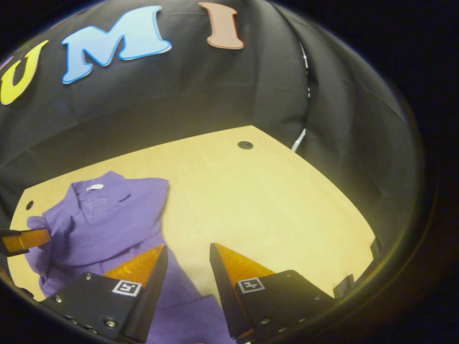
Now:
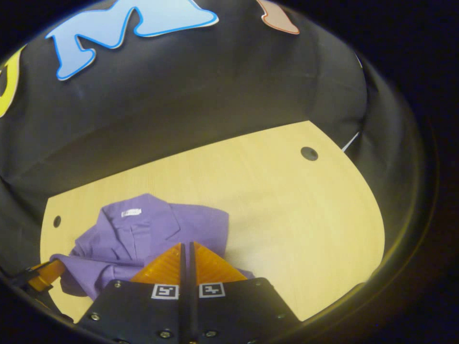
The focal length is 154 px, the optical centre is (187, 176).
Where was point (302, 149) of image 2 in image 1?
[239, 143]
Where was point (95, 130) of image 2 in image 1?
[79, 125]
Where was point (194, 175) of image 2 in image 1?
[148, 163]
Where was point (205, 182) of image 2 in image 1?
[155, 166]
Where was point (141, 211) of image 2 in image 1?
[103, 186]
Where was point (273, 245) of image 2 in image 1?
[210, 204]
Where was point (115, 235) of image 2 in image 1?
[78, 205]
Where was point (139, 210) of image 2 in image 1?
[101, 185]
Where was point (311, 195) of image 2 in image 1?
[245, 170]
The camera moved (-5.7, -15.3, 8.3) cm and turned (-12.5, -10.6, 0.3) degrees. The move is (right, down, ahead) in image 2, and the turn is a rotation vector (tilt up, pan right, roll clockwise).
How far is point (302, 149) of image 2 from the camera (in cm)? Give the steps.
Same point in image 1: (239, 143)
Lens distortion: too large to triangulate
Depth by eye ~ 35.5 cm
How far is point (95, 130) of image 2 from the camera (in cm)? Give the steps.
Same point in image 1: (79, 125)
Lens distortion: too large to triangulate
Depth by eye ~ 33.3 cm
